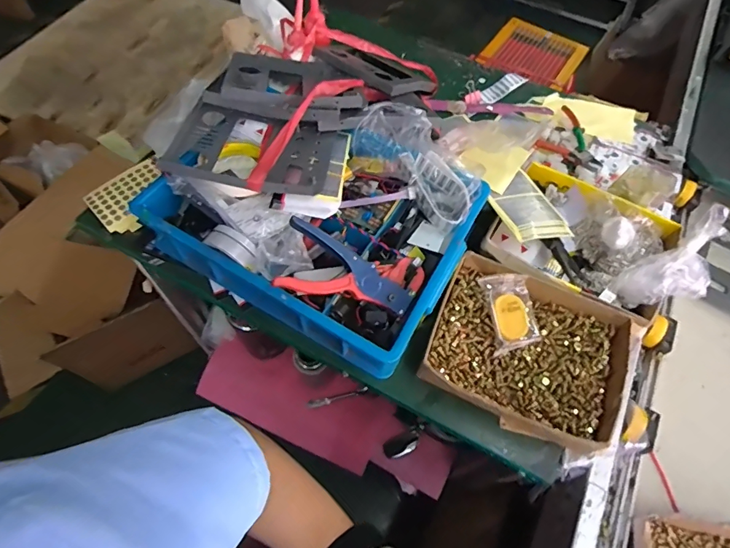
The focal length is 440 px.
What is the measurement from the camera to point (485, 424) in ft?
1.68

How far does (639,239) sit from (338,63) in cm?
50.7

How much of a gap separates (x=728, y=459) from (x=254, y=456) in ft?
2.10

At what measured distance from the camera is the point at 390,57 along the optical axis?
787 millimetres

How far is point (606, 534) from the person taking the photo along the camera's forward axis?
502mm

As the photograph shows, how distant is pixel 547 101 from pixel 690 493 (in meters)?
0.65

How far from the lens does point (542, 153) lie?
716 mm

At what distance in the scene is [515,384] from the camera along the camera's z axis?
0.52 m

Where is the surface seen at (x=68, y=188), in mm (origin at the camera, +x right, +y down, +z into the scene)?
(-817, -234, 1204)

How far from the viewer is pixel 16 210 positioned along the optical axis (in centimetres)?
117.5

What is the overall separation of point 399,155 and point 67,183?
1.08 meters

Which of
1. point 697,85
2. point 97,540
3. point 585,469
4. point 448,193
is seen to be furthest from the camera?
point 697,85

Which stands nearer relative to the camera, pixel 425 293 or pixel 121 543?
pixel 121 543

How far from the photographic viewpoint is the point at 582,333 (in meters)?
0.54

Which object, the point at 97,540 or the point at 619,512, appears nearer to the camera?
the point at 97,540

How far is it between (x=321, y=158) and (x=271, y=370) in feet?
1.67

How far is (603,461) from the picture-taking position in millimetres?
493

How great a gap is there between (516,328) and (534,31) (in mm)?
1145

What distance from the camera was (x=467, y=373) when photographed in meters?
0.51

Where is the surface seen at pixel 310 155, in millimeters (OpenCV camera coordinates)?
(-72, -155, 571)

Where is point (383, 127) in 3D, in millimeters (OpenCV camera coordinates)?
(25, -202, 603)

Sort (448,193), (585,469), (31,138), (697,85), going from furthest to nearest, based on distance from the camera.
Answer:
1. (31,138)
2. (697,85)
3. (448,193)
4. (585,469)
